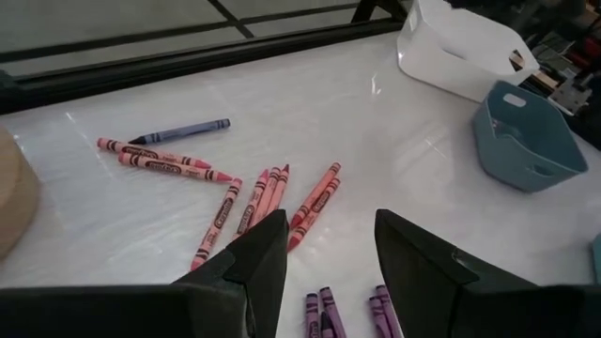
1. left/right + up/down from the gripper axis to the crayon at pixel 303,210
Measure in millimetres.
10mm to the left, 65mm down.
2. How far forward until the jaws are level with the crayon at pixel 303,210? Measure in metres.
0.14m.
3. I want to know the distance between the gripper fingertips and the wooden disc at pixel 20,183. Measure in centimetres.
20cm.
